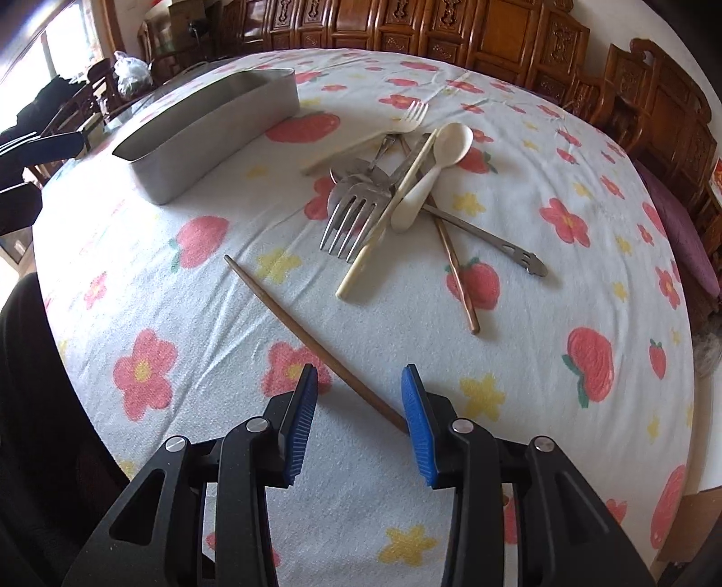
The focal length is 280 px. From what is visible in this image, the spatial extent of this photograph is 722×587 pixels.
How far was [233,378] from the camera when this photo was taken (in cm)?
12.7

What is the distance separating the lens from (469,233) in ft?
0.561

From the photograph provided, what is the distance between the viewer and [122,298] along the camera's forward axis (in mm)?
149

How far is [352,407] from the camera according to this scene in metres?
0.122

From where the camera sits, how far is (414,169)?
0.621 feet

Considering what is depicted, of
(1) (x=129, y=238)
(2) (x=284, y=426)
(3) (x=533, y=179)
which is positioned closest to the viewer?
(2) (x=284, y=426)

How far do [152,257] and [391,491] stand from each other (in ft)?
0.711

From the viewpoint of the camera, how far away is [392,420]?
119 mm

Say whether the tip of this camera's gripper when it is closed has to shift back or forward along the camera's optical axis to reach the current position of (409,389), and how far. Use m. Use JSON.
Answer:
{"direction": "back", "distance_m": 0.024}

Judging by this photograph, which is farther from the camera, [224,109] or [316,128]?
[316,128]

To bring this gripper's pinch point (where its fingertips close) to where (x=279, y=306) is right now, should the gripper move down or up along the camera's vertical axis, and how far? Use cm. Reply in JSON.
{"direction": "up", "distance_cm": 3.6}

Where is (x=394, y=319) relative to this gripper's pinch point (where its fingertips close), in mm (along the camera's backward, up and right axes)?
(-13, 29, 17)

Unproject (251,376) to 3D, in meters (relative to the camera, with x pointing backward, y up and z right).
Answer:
(-0.128, -0.036, -0.054)

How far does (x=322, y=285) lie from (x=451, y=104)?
32.0 centimetres

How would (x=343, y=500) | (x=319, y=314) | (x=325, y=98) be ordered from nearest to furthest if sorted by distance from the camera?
(x=343, y=500)
(x=319, y=314)
(x=325, y=98)

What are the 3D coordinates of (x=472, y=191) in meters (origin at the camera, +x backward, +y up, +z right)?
(-0.193, 0.089, 0.088)

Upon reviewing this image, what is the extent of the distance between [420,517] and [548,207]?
244 mm

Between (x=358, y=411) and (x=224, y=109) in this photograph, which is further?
(x=224, y=109)

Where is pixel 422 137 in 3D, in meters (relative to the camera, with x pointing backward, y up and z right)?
(-0.222, 0.156, 0.058)

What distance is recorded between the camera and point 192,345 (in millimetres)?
135

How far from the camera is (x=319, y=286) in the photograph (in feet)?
0.498

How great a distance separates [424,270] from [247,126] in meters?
0.224

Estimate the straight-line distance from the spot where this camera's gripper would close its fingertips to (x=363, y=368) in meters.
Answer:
0.006

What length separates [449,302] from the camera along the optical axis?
14.7 cm

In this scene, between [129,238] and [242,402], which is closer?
[242,402]

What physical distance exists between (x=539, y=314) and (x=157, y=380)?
9.01 inches

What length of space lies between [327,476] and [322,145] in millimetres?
251
